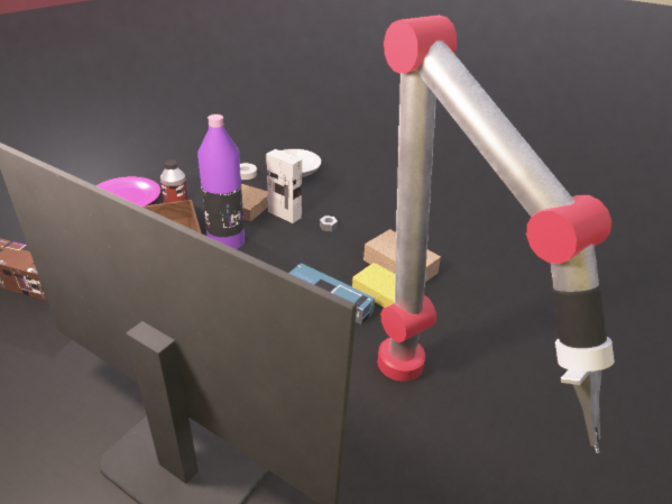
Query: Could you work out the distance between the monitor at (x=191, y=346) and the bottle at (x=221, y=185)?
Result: 58.5 centimeters
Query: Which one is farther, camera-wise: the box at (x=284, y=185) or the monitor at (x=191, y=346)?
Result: the box
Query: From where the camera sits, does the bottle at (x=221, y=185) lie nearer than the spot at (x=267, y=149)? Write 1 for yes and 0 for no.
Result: 1
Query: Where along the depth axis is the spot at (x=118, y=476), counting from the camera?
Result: 75.5 centimeters
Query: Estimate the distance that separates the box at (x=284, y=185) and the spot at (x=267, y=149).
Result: 43.1 centimeters
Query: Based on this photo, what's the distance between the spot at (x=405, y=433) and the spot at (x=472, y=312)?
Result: 34.3 centimeters
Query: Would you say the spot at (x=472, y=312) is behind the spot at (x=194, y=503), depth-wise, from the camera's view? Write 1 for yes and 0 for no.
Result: 1
